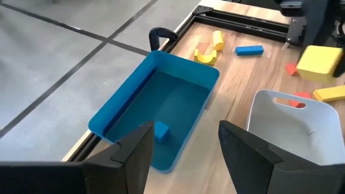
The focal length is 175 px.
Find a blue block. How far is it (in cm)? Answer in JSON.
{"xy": [160, 131], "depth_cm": 35.5}
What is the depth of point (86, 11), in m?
2.47
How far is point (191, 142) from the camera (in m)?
0.37
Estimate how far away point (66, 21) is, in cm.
233.5
